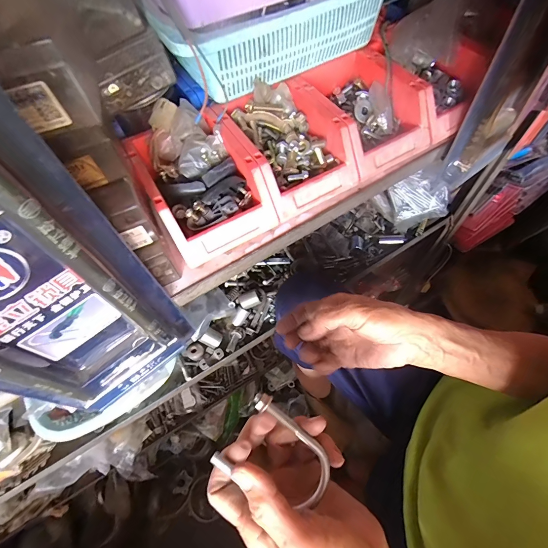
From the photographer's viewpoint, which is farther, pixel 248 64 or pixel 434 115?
pixel 434 115

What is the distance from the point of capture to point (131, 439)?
0.676 meters

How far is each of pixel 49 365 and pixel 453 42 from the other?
0.567 metres

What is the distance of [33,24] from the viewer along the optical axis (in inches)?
7.06

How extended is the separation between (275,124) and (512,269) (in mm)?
1130

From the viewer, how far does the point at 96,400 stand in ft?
1.005

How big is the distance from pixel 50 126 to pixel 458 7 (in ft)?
1.631

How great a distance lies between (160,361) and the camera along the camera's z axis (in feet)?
1.117

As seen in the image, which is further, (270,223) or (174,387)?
(174,387)

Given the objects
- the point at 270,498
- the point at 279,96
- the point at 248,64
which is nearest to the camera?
the point at 270,498

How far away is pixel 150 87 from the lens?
0.331 meters

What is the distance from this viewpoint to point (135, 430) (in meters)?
0.687

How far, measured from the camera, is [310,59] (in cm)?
36.1

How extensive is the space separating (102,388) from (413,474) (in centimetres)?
38.6

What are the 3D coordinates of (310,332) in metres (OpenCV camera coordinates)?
(0.036, 0.057, 0.300)

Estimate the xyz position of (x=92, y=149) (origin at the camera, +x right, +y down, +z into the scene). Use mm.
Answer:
(-137, -94, 230)

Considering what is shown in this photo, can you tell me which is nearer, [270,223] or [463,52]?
[270,223]

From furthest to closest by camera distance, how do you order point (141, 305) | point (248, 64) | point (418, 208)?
point (418, 208)
point (248, 64)
point (141, 305)

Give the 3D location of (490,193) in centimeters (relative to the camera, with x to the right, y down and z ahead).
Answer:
(55.7, -20.6, 78.8)

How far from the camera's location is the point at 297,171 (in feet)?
1.128

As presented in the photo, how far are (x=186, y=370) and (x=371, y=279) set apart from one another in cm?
55.5

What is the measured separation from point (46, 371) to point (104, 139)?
18.8cm

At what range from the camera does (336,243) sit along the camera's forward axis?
25.27 inches
